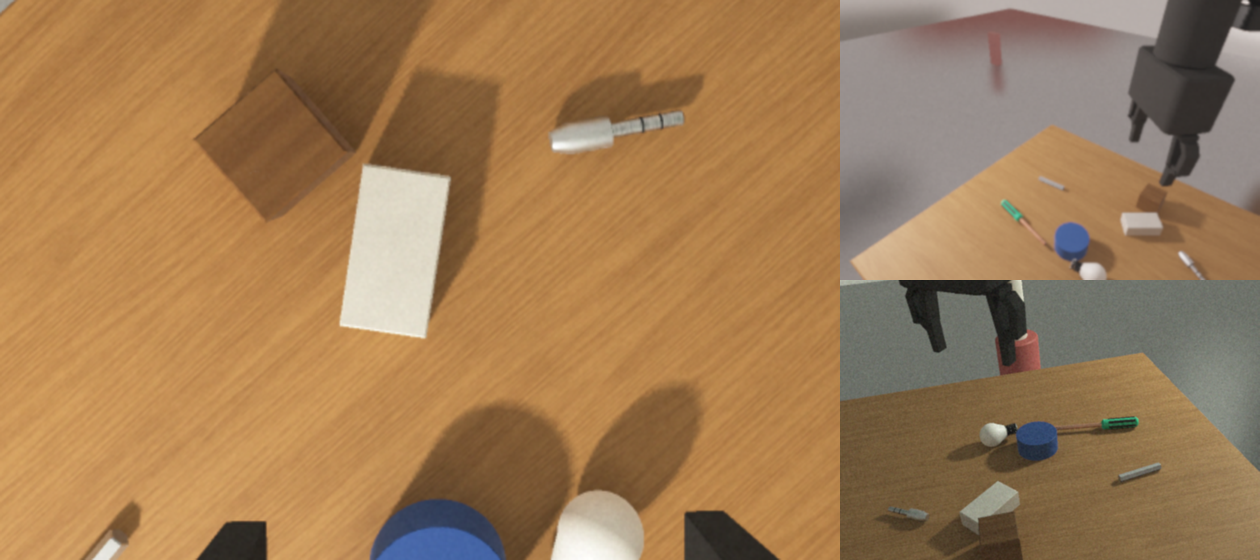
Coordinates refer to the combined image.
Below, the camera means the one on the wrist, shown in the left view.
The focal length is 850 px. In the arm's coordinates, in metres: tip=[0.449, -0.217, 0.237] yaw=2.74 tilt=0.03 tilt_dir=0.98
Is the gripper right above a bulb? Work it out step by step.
Bulb: pixel (598, 533)
Where the gripper would land: (450, 346)
Error right in the image ≈ 0.054 m
Error up in the image ≈ -0.065 m
Image right, in the arm's axes = (cos(yaw), sin(yaw)) = (cos(2.74), sin(2.74)) = (-0.920, 0.391)
Image up, in the arm's axes = (-sin(yaw), cos(yaw)) = (-0.391, -0.920)
Move = error right × image right + error up × image up = 0.054 × (-0.920, 0.391) + (-0.065) × (-0.391, -0.920) = (-0.024, 0.081) m
Target = tip + move = (0.449, -0.217) + (-0.024, 0.081) = (0.425, -0.136) m
Length of the move = √((-0.024)² + 0.081²) = 0.084 m
Lined up (within 0.02 m)? 0.084 ≥ 0.02, so no
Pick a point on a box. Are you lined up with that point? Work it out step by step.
Box: pixel (394, 251)
Where the gripper would land: (450, 346)
Error right in the image ≈ -0.021 m
Error up in the image ≈ 0.041 m
Image right, in the arm's axes = (cos(yaw), sin(yaw)) = (cos(2.74), sin(2.74)) = (-0.920, 0.391)
Image up, in the arm's axes = (-sin(yaw), cos(yaw)) = (-0.391, -0.920)
Move = error right × image right + error up × image up = -0.021 × (-0.920, 0.391) + 0.041 × (-0.391, -0.920) = (0.003, -0.046) m
Target = tip + move = (0.449, -0.217) + (0.003, -0.046) = (0.452, -0.263) m
Length of the move = √(0.003² + (-0.046)²) = 0.046 m
Lined up (within 0.02 m)? 0.046 ≥ 0.02, so no
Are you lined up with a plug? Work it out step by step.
Plug: pixel (606, 131)
Where the gripper would land: (450, 346)
Error right in the image ≈ 0.061 m
Error up in the image ≈ 0.086 m
Image right, in the arm's axes = (cos(yaw), sin(yaw)) = (cos(2.74), sin(2.74)) = (-0.920, 0.391)
Image up, in the arm's axes = (-sin(yaw), cos(yaw)) = (-0.391, -0.920)
Move = error right × image right + error up × image up = 0.061 × (-0.920, 0.391) + 0.086 × (-0.391, -0.920) = (-0.090, -0.055) m
Target = tip + move = (0.449, -0.217) + (-0.090, -0.055) = (0.359, -0.272) m
Length of the move = √((-0.090)² + (-0.055)²) = 0.105 m
Lined up (within 0.02 m)? 0.105 ≥ 0.02, so no
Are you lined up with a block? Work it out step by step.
Block: pixel (274, 146)
Where the gripper would land: (450, 346)
Error right in the image ≈ -0.063 m
Error up in the image ≈ 0.081 m
Image right, in the arm's axes = (cos(yaw), sin(yaw)) = (cos(2.74), sin(2.74)) = (-0.920, 0.391)
Image up, in the arm's axes = (-sin(yaw), cos(yaw)) = (-0.391, -0.920)
Move = error right × image right + error up × image up = -0.063 × (-0.920, 0.391) + 0.081 × (-0.391, -0.920) = (0.026, -0.099) m
Target = tip + move = (0.449, -0.217) + (0.026, -0.099) = (0.475, -0.316) m
Length of the move = √(0.026² + (-0.099)²) = 0.102 m
Lined up (within 0.02 m)? 0.102 ≥ 0.02, so no
